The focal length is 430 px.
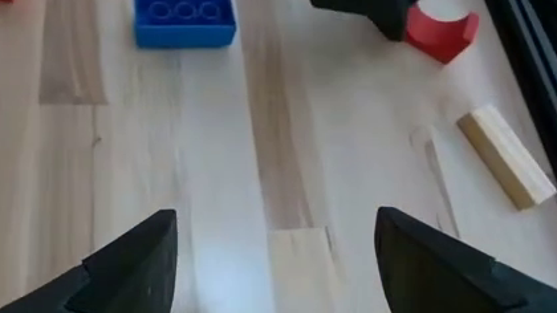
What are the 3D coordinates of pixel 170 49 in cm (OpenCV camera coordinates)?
(-7.4, -7.3, 28.7)

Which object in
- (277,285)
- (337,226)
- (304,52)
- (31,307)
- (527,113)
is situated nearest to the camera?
(31,307)

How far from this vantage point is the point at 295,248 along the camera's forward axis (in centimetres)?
25.9

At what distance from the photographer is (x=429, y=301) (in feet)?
0.273

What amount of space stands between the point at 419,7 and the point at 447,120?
0.096 meters

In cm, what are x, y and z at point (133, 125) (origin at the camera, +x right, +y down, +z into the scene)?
(-9.0, -1.9, 25.8)

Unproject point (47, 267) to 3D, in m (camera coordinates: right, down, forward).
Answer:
(-0.122, 0.058, 0.213)

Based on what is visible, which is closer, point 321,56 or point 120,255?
point 120,255

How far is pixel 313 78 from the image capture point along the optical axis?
0.312m

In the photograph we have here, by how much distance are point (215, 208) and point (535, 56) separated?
287 mm

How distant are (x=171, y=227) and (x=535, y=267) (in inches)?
11.39

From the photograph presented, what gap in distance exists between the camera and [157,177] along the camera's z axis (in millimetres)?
250

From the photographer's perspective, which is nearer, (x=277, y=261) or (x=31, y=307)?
(x=31, y=307)

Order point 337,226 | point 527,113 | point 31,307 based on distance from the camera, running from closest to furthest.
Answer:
1. point 31,307
2. point 337,226
3. point 527,113

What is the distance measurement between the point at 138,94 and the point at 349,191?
0.149 meters

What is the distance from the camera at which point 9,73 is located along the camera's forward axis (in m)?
0.247

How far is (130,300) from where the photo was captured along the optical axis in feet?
0.236

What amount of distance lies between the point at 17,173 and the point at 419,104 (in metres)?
0.275

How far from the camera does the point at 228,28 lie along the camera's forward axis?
280 mm

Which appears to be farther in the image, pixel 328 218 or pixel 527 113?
pixel 527 113

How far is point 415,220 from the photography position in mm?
98

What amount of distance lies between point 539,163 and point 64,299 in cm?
35.8

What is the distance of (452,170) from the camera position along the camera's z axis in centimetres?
31.5
